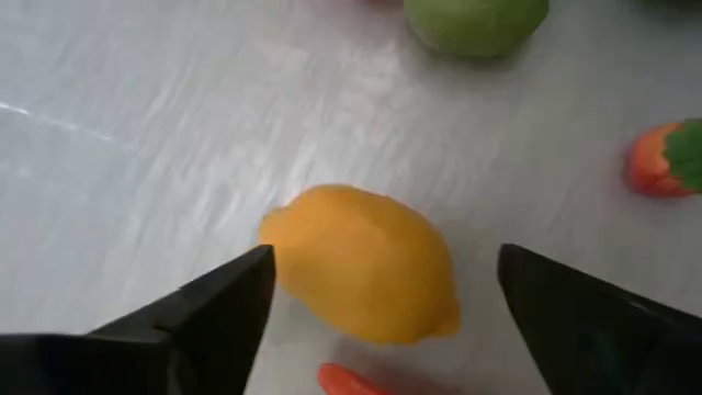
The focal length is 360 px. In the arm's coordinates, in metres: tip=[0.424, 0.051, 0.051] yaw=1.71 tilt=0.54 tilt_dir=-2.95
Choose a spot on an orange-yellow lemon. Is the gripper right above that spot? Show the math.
Orange-yellow lemon: at (360, 263)
Spot straight below the gripper: (387, 262)
Offset right in the image ≈ -0.008 m
Offset up in the image ≈ 0.000 m
Image right, in the arm's axes = (cos(yaw), sin(yaw)) = (cos(1.71), sin(1.71)) = (-0.139, 0.990)
Image up, in the arm's axes = (-sin(yaw), cos(yaw)) = (-0.990, -0.139)
Move = offset right × image right + offset up × image up = -0.008 × (-0.139, 0.990) + 0.000 × (-0.990, -0.139) = (0.001, -0.008) m
Target = tip + move = (0.424, 0.051) + (0.001, -0.008) = (0.425, 0.043) m
Length of the move = √(0.001² + (-0.008)²) = 0.008 m
Lined up (within 0.02 m)? 0.008 < 0.02, so yes
